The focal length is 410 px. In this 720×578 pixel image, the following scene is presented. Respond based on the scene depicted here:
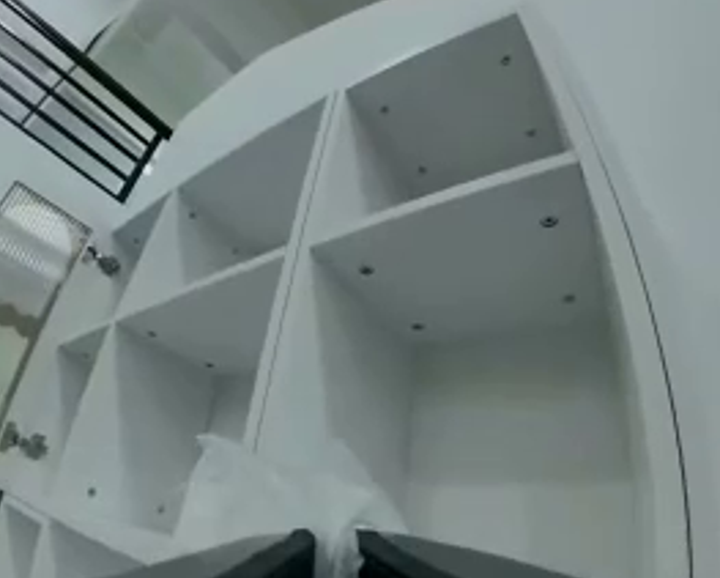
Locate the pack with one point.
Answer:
(261, 478)

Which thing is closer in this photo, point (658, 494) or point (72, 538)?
point (658, 494)

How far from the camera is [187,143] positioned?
7.399ft

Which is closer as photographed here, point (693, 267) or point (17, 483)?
point (693, 267)

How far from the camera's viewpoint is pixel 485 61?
0.53 m

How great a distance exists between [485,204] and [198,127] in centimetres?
244.1

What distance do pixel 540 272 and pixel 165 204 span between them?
71.0 cm

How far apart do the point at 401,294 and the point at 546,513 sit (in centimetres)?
28.5

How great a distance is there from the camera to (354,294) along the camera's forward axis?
1.536ft

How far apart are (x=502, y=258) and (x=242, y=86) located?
7.635ft

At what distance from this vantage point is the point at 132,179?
8.475 feet

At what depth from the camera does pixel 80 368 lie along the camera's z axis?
0.79 m

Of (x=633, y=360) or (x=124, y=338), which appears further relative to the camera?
(x=124, y=338)

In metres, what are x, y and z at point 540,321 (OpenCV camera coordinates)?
(0.217, 0.036, 0.478)

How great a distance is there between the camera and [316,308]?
1.327 ft

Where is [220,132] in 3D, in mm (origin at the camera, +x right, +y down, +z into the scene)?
(-663, -767, 1907)

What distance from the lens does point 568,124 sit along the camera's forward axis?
320 millimetres

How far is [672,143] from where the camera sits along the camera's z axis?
0.53 m
